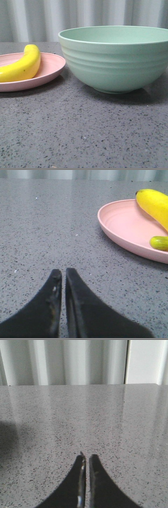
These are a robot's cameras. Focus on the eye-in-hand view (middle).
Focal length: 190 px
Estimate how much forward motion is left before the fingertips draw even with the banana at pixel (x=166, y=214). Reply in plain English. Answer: 0.190 m from the fingertips.
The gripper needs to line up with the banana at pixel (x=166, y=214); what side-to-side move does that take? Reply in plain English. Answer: About 0.161 m to the right.
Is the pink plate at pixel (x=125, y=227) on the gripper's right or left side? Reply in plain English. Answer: From what I can see, right.
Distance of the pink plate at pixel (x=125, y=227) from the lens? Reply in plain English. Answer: It's about 0.328 m away.
